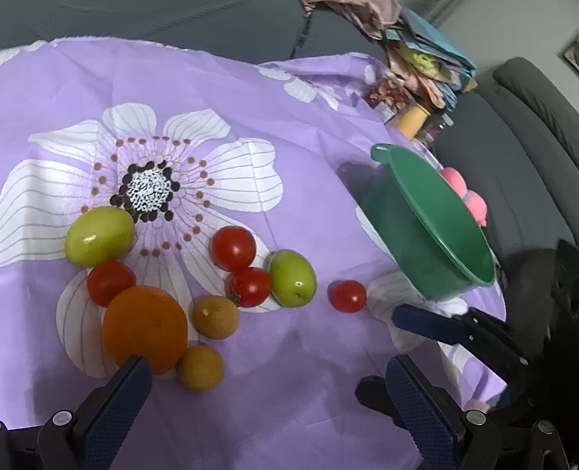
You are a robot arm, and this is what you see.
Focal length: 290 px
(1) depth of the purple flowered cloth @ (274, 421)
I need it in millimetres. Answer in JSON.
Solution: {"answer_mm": 142}
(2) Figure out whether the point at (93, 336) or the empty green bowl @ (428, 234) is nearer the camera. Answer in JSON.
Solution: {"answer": "point at (93, 336)"}
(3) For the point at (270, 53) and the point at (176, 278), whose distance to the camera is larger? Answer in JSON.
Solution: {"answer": "point at (270, 53)"}
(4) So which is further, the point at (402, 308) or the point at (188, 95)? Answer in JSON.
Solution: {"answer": "point at (188, 95)"}
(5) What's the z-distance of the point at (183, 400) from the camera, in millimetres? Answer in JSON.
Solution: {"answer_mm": 128}
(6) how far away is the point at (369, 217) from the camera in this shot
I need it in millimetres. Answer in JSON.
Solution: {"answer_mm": 304}
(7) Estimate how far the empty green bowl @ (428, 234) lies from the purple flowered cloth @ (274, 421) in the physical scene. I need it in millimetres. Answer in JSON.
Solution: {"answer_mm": 202}
